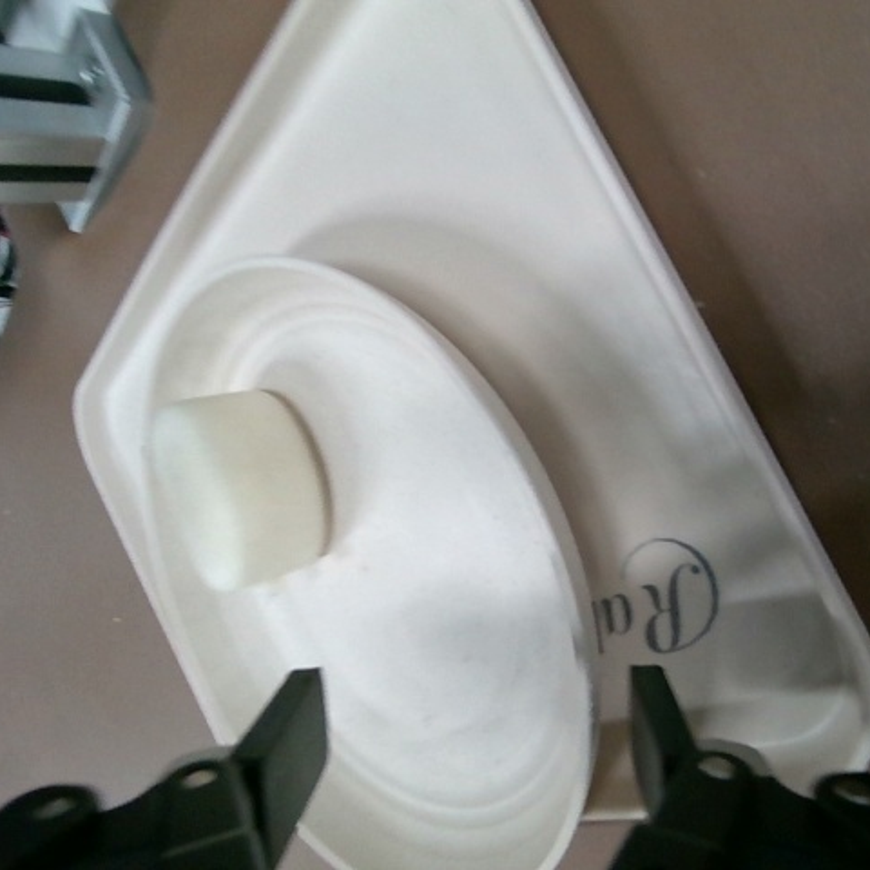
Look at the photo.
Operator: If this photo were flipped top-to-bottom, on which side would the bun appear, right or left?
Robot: left
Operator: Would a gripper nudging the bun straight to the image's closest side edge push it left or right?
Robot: left
